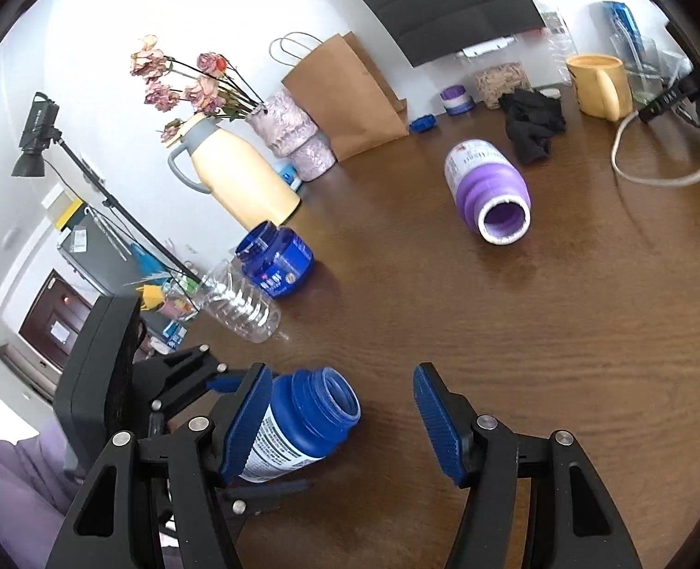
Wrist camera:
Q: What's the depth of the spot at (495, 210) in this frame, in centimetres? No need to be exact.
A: approximately 19 centimetres
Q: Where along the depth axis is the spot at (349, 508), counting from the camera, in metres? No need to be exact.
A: approximately 0.14 metres
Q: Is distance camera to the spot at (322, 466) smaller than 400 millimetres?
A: yes
